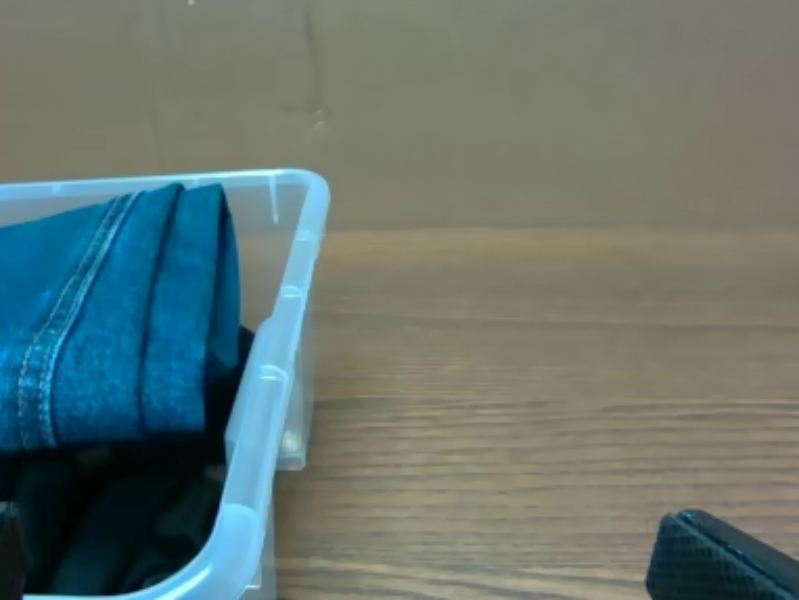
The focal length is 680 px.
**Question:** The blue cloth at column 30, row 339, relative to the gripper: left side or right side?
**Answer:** left

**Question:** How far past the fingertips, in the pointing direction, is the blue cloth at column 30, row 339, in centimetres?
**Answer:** 12.6

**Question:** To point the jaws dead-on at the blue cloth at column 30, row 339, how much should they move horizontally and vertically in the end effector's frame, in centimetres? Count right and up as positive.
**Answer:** [-10.3, -3.5]

